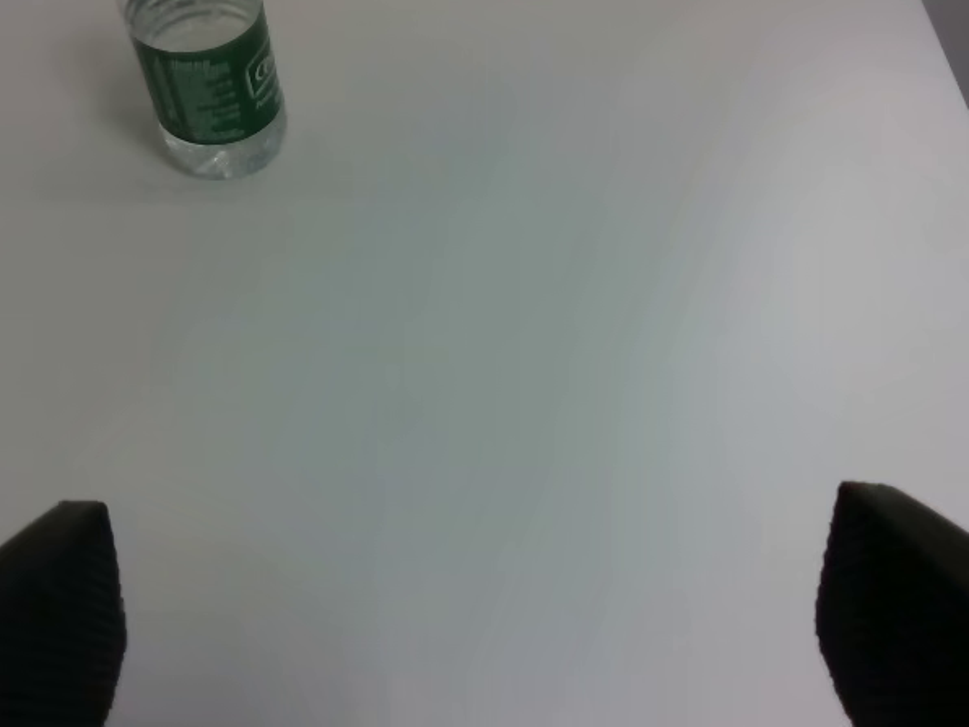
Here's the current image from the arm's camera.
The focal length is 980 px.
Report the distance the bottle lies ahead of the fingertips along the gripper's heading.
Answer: About 33.3 cm.
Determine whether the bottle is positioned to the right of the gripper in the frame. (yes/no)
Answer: No.
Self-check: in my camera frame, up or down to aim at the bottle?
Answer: Up.
